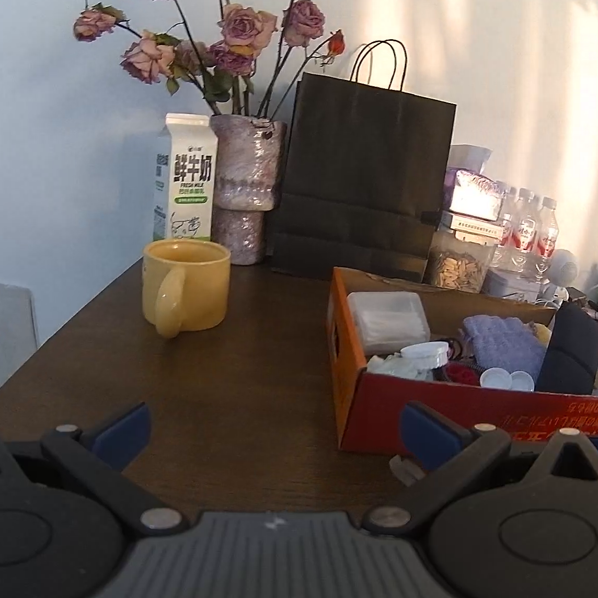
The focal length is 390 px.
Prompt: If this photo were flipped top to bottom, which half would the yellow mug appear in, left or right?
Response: left

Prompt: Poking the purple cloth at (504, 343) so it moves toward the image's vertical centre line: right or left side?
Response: right

